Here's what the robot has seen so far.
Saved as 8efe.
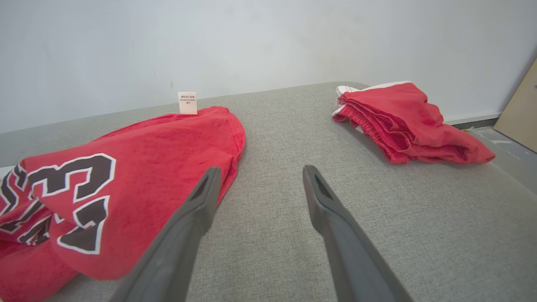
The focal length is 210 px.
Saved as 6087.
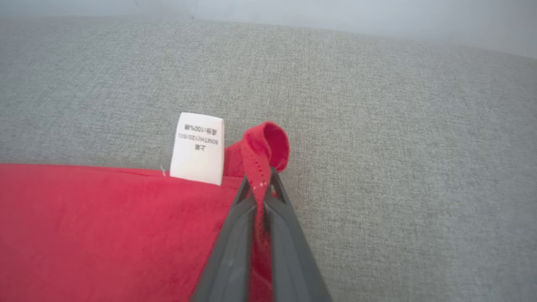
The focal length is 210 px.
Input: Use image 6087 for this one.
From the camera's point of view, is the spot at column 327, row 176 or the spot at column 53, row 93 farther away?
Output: The spot at column 53, row 93, I'd say.
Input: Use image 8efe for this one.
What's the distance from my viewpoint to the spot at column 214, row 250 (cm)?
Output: Around 17.5 cm.
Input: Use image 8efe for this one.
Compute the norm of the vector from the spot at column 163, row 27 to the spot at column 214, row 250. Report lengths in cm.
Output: About 54.4 cm apart.
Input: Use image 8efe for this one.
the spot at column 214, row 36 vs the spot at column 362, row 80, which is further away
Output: Looks like the spot at column 362, row 80.
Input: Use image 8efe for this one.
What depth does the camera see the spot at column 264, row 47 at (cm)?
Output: About 53.7 cm.
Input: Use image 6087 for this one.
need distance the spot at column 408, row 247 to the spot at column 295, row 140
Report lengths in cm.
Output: Roughly 8.6 cm in a straight line.
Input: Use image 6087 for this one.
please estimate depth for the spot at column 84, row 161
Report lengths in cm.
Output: It's about 12.9 cm away.
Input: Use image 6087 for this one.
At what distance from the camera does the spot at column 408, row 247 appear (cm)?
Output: 10.7 cm.
